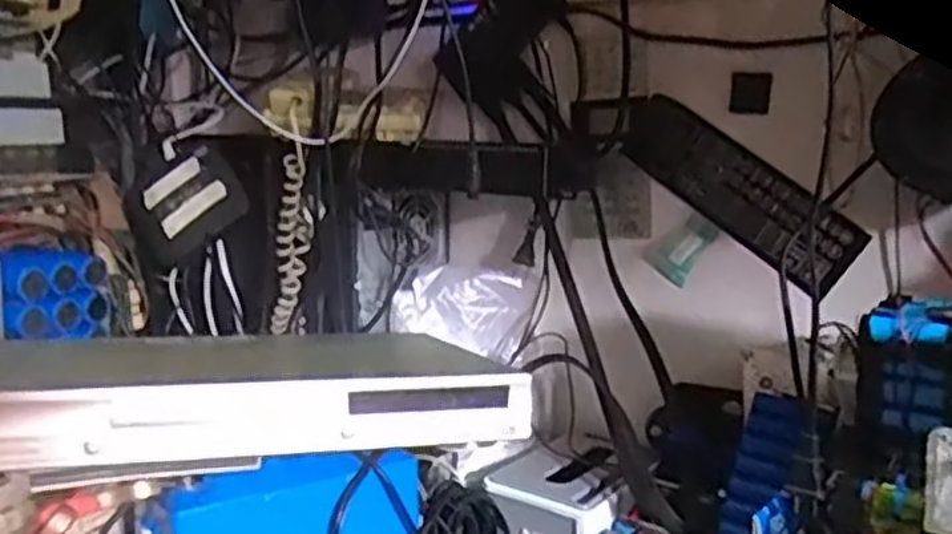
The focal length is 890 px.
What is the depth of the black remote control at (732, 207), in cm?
81.2
